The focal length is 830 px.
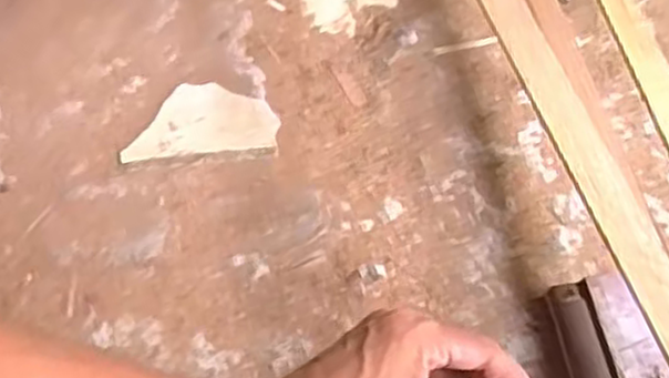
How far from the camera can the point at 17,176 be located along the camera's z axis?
1047 millimetres

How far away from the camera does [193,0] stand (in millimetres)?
1183

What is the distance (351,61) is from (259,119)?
173 mm

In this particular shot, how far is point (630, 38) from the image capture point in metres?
0.854

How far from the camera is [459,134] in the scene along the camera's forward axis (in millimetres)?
1114

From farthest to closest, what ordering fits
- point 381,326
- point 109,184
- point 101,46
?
point 101,46, point 109,184, point 381,326

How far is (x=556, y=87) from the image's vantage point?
702mm

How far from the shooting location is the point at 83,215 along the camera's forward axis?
101.3 cm

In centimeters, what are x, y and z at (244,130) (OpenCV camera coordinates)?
(-11.8, -7.7, 108.3)

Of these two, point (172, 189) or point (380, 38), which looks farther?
point (380, 38)

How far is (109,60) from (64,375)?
895mm

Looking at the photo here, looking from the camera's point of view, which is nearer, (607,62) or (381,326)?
(381,326)

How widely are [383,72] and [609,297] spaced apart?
426 millimetres

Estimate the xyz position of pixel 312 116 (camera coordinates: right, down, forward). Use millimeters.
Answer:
(-29, -98, 1124)

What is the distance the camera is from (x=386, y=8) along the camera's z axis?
1230 mm

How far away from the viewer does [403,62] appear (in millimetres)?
1171

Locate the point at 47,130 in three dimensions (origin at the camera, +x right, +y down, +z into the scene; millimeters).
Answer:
(-380, -78, 1085)

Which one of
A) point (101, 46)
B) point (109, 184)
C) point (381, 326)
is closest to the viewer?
point (381, 326)

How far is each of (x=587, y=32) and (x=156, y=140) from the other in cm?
64.1

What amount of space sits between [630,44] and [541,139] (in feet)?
0.930

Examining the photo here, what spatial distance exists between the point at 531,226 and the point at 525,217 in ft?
0.043

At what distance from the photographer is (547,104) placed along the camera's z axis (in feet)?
2.233
